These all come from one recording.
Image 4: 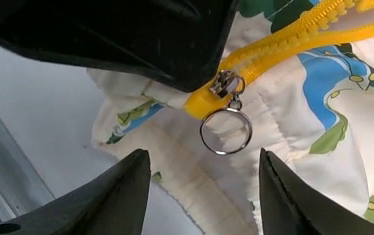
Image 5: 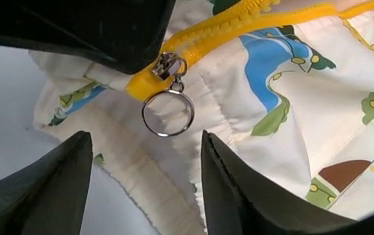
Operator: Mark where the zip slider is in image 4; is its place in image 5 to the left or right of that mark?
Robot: Left.
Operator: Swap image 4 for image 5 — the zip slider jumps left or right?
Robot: Left.
